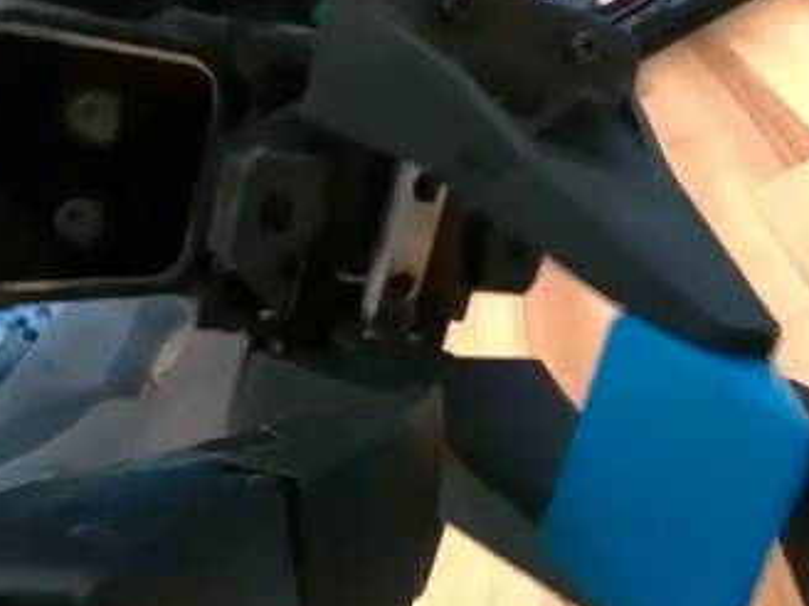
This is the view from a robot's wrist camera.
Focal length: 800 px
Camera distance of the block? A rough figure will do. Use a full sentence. The estimated depth of the block from the camera is 10 centimetres.
